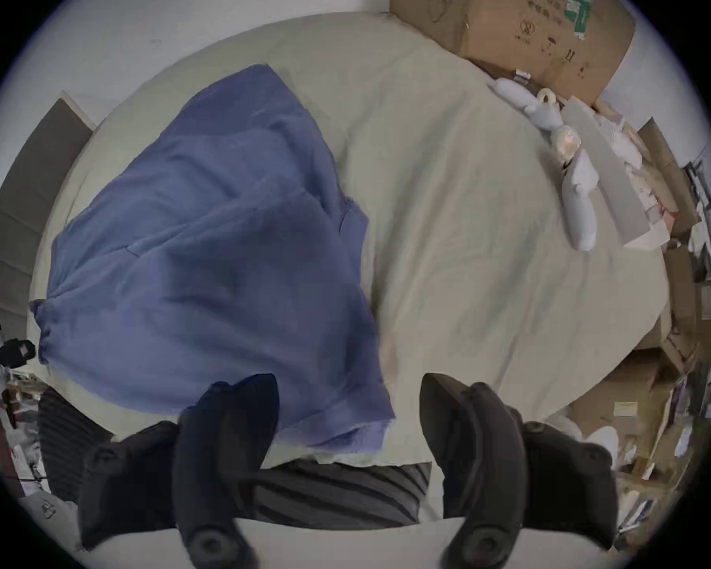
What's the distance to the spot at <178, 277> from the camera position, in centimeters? Depth: 18.1 cm.
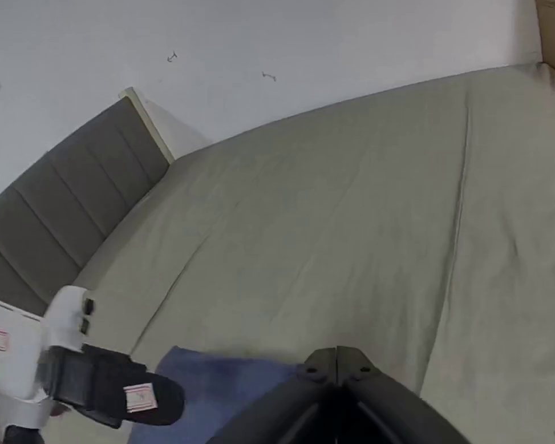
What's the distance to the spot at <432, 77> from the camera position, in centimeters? Depth: 89.4 cm.
